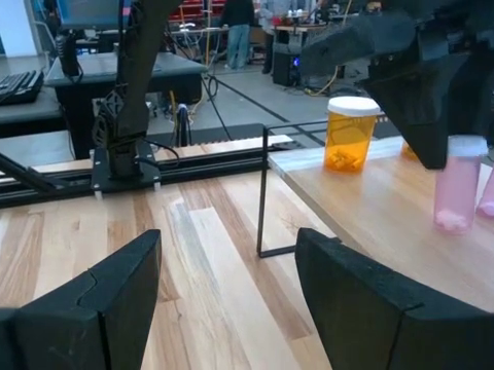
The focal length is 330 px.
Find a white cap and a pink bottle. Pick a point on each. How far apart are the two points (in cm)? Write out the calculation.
White cap: pixel (467, 145), depth ≈ 21.0 cm
Pink bottle: pixel (456, 186), depth ≈ 22.5 cm
Difference in the image plane ≈ 2.7 cm
Depth difference = 22.5 - 21.0 = 1.5 cm
Distance = √(difference in the image plane² + depth difference²) = √(2.7² + 1.5²) = 3.1 cm
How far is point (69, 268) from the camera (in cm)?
44.0
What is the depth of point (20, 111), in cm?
91.8
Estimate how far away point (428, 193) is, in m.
0.29
